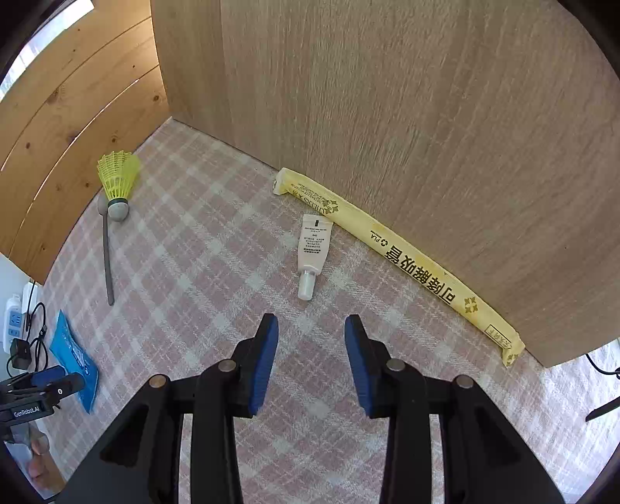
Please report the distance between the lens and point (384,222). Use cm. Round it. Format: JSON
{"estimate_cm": 16}
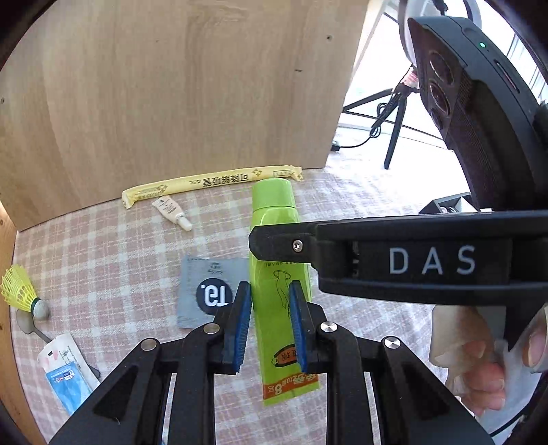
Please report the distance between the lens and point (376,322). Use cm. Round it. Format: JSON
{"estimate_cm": 22}
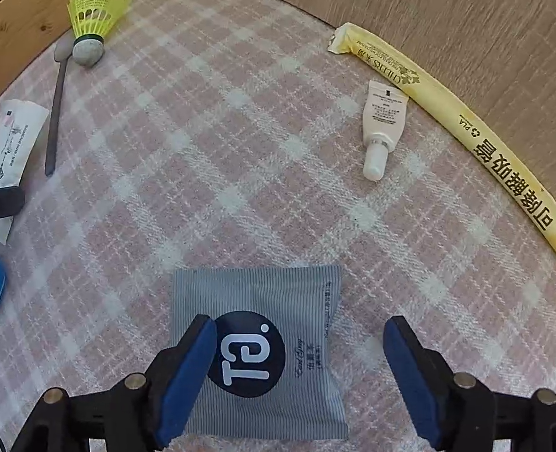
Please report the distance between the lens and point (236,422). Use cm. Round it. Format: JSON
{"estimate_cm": 12}
